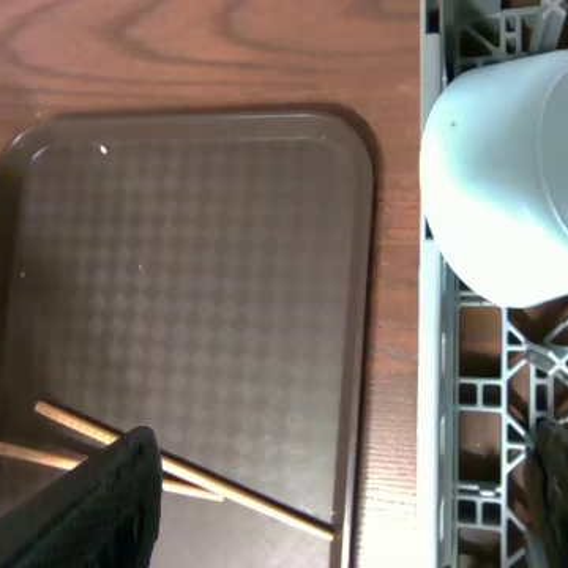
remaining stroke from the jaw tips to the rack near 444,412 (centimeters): 12.5
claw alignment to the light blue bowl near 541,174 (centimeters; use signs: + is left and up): -7.9, 2.7
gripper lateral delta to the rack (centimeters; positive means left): -5.1
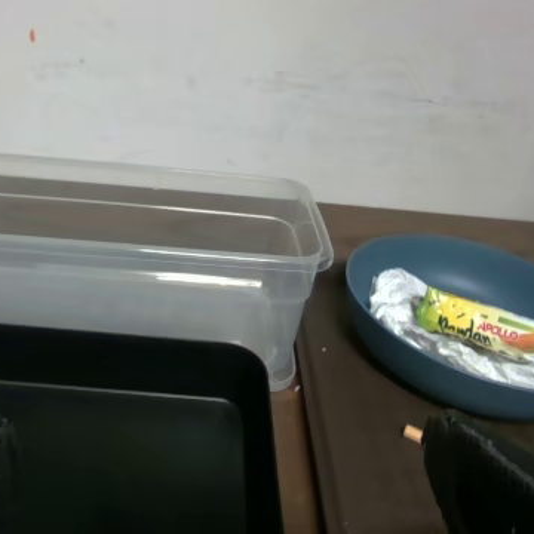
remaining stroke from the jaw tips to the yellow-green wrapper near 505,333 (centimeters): 23.4
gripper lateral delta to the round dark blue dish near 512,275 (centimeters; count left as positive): -25.8
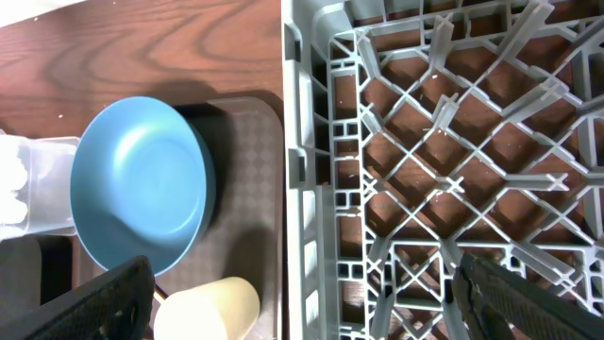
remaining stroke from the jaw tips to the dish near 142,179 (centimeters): 27.8
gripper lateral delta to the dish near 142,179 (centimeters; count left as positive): 20.4
